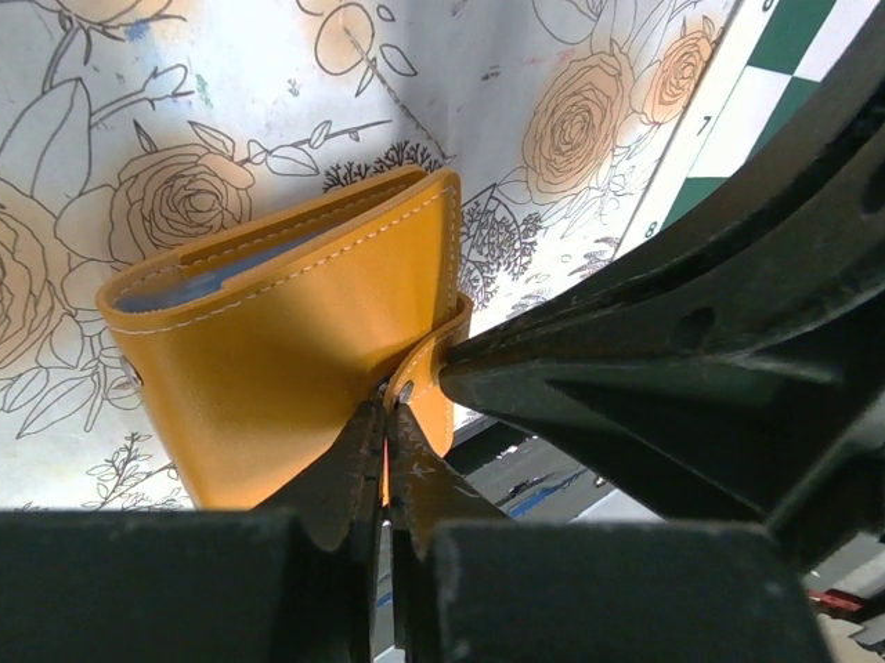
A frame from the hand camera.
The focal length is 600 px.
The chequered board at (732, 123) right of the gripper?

Yes

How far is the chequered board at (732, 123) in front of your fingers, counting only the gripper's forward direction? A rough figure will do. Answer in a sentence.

The forward offset of the chequered board at (732, 123) from the gripper's fingertips along the approach axis is 0.10 m.

